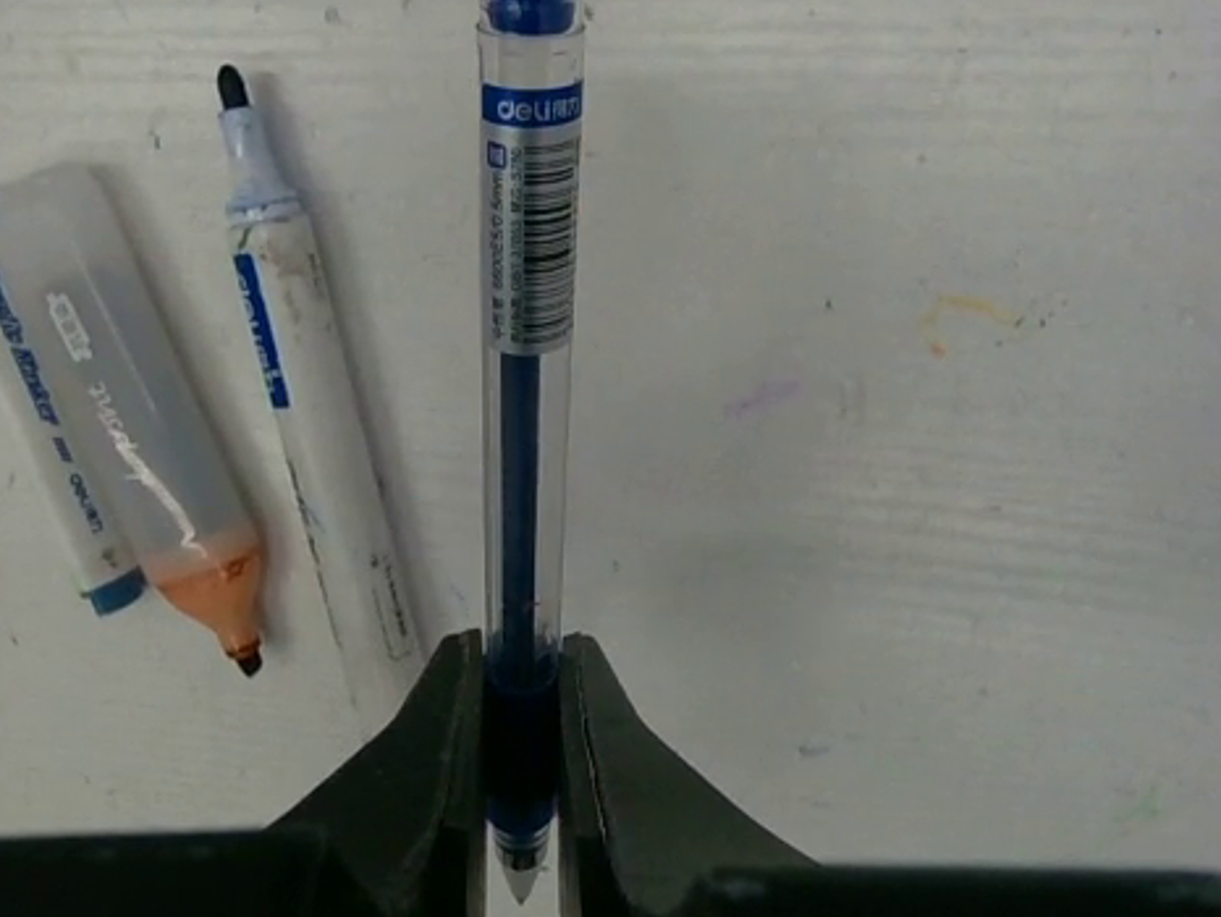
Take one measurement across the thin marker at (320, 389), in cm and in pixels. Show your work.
Physical span ~ 1.5 cm
Endpoints: (270, 402), (352, 381)
Apparent span = sqrt((352 - 270)**2 + (402 - 381)**2) = 85 px
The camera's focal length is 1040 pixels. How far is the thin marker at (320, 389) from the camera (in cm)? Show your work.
Distance = focal length * physical span / apparent span = 1040 * 1.5 / 85 = 18.4 cm
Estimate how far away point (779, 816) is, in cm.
20.6
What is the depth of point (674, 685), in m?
0.202
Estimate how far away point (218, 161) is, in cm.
18.6
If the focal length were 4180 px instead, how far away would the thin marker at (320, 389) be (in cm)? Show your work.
Distance = focal length * physical span / apparent span = 4180 * 1.5 / 85 = 73.8 cm
